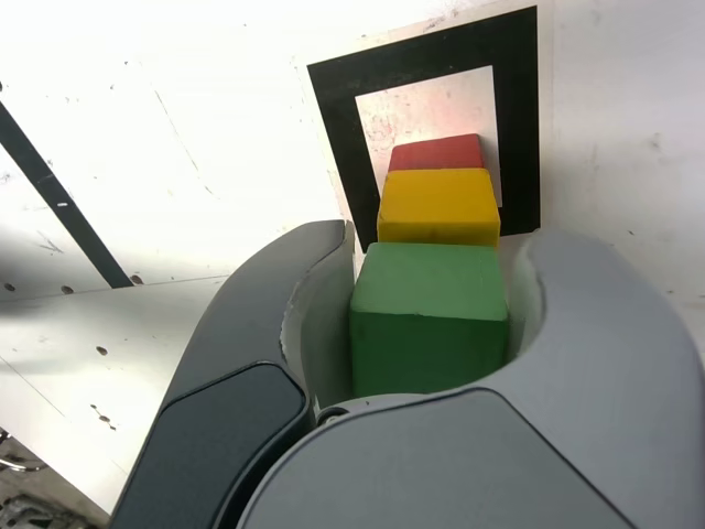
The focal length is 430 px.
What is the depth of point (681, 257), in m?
0.22
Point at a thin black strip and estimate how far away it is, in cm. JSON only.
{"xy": [18, 146], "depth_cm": 24.6}
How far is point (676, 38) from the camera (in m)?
0.17
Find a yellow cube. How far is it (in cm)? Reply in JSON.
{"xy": [436, 206], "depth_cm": 14.7}
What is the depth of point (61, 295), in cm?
32.4
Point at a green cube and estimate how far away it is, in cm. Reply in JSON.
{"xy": [426, 303], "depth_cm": 11.2}
